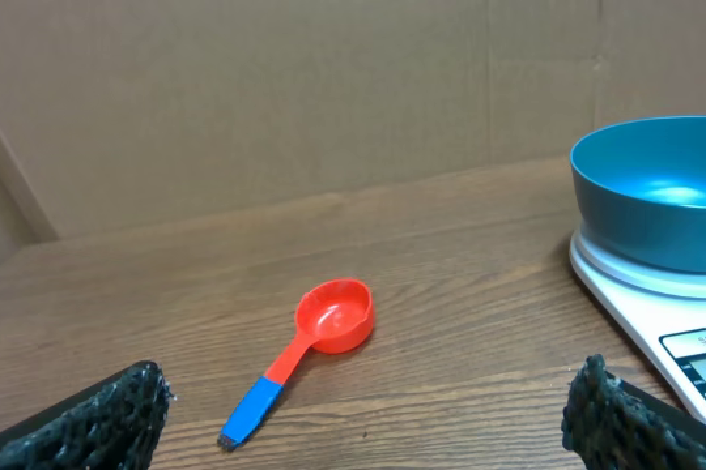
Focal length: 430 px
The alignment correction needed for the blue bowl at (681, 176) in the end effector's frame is 27.1 cm right and 4.4 cm down.
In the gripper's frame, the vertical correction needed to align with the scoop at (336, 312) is 14.0 cm down.
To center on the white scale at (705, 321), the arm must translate right.
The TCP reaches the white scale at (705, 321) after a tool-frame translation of 21.6 cm right, 9.8 cm down and 15.1 cm forward.
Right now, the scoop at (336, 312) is 26.2 cm from the gripper tips.
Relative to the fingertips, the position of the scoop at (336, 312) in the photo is higher.
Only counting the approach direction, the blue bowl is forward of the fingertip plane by 28.6 cm.
